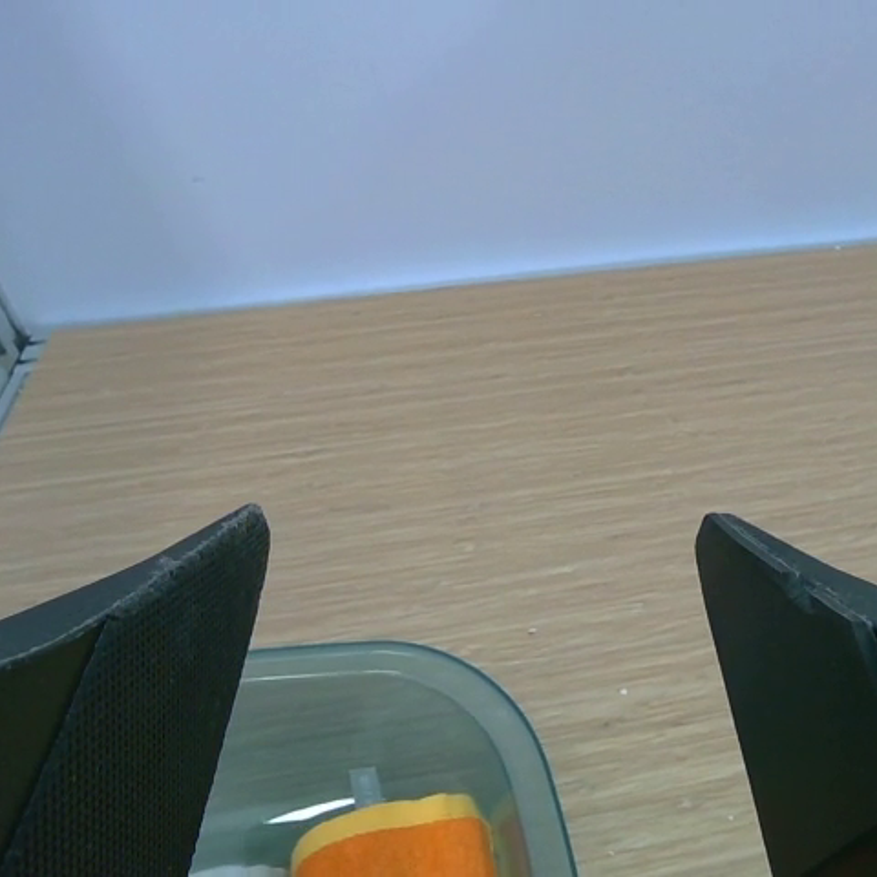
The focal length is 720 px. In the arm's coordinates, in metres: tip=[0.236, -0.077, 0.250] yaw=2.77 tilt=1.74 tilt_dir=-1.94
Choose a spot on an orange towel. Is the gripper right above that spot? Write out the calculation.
Orange towel: at (437, 835)
Going straight down, the gripper lands at: (505, 853)
Gap right in the picture ≈ -0.026 m
Gap up in the picture ≈ 0.006 m
Picture right, in the arm's axes = (cos(yaw), sin(yaw)) = (cos(2.77), sin(2.77)) = (-0.932, 0.363)
Picture up, in the arm's axes = (-sin(yaw), cos(yaw)) = (-0.363, -0.932)
Move = gap right × picture right + gap up × picture up = -0.026 × (-0.932, 0.363) + 0.006 × (-0.363, -0.932) = (0.022, -0.015) m
Target = tip + move = (0.236, -0.077) + (0.022, -0.015) = (0.258, -0.092) m
Length of the move = √(0.022² + (-0.015)²) = 0.027 m
Lined up (within 0.02 m)? 0.027 ≥ 0.02, so no
